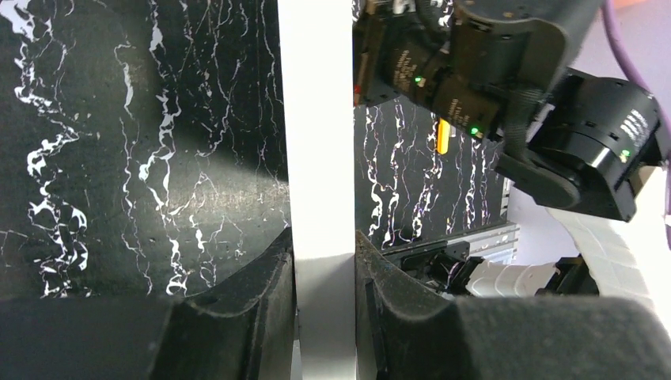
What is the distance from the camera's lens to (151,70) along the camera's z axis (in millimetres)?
410

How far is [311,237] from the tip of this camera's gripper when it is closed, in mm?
38

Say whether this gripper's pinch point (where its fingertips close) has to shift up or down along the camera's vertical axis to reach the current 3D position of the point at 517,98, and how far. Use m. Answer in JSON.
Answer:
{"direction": "up", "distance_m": 0.076}

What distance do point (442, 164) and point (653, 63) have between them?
0.403 metres

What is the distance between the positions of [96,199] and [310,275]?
402mm

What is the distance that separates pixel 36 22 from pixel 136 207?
21.9 cm

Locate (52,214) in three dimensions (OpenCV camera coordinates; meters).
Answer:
(-0.320, 0.024, 0.390)

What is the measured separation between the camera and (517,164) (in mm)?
225

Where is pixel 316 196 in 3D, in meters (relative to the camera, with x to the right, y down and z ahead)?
(-0.004, 0.001, 0.108)

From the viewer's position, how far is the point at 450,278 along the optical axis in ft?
2.198

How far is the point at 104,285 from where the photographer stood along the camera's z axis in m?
0.432

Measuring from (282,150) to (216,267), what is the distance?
0.199 m

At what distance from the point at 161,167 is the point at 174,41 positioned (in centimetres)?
15.6

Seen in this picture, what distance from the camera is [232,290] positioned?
80mm

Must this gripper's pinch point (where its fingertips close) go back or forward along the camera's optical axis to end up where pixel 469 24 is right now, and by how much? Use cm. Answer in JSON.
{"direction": "forward", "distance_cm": 4.0}

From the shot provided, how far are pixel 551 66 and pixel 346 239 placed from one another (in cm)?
16.0

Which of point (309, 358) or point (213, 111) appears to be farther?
point (213, 111)

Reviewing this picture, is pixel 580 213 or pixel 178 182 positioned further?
pixel 178 182

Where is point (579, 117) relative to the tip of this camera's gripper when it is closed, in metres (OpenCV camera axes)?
(0.157, -0.065, 0.060)

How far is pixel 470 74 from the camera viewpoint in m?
0.218

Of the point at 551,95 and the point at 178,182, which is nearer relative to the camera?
the point at 551,95

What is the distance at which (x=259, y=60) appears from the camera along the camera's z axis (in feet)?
1.546

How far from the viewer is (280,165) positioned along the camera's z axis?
20.41 inches

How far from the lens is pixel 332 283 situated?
11.7 cm

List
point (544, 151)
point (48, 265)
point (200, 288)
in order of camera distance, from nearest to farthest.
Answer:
point (544, 151)
point (48, 265)
point (200, 288)

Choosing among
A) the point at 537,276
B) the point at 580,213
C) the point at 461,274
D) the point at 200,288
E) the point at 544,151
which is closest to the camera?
the point at 544,151

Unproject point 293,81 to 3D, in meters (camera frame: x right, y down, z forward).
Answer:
(-0.010, -0.033, 0.100)
